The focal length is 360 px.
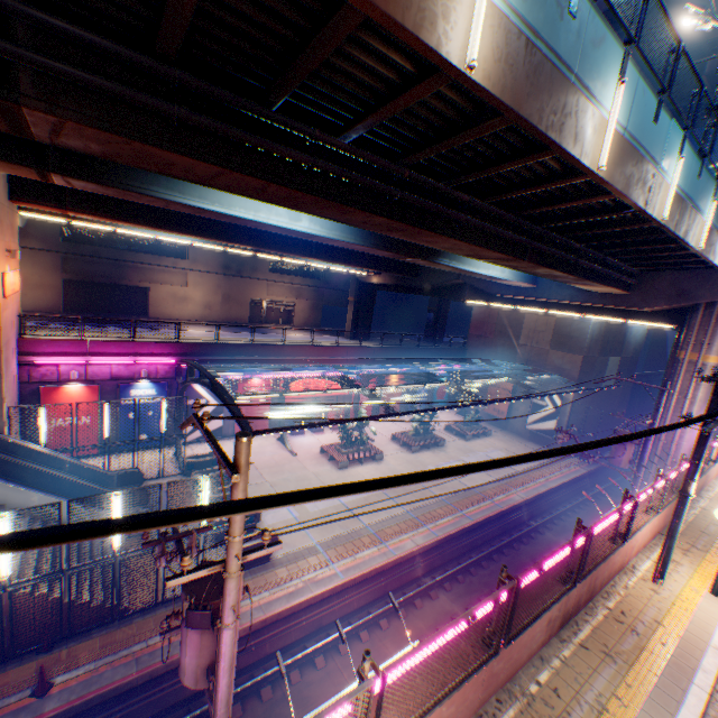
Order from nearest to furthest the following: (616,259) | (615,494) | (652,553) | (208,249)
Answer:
(652,553) < (616,259) < (615,494) < (208,249)

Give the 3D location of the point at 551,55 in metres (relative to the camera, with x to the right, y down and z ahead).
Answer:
(3.51, -5.53, 6.55)

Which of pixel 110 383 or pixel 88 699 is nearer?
pixel 88 699

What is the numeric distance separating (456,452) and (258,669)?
69.0ft

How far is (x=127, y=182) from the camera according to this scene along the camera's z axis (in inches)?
409

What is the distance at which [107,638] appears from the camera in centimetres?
1152

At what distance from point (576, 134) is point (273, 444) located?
2461 centimetres

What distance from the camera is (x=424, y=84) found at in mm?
5852

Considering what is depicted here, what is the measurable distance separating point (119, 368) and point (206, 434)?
2039cm

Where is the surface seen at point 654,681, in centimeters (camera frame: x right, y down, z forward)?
(510, 557, 620)

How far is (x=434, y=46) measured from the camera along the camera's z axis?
5047 millimetres

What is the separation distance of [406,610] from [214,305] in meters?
38.5

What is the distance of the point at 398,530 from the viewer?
18875mm

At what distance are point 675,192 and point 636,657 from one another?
13.2 m

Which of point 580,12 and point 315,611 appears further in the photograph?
point 315,611

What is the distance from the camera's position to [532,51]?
20.5 ft

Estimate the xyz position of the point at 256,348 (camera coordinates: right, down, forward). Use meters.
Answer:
(-7.53, -0.78, 26.34)

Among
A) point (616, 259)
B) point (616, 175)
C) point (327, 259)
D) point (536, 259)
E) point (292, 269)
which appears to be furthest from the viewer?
point (292, 269)

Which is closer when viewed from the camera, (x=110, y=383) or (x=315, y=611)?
(x=315, y=611)

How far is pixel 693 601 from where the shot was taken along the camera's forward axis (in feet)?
26.8

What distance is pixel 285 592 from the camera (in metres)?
14.1

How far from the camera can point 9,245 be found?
655 inches

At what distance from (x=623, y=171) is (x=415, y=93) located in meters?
6.64
